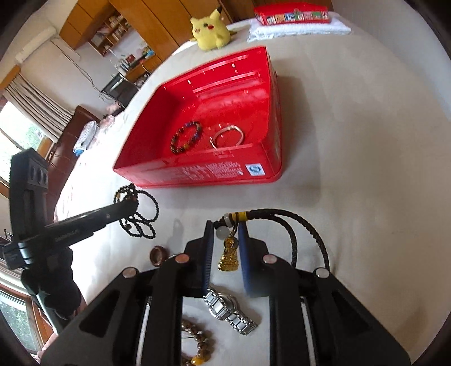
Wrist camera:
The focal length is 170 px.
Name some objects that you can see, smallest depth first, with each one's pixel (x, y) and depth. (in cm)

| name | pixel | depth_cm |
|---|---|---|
| silver wristwatch | [222, 306] | 13.7 |
| brown ring | [158, 254] | 20.6 |
| colorful bead bracelet | [175, 150] | 28.2 |
| red box | [234, 97] | 28.5 |

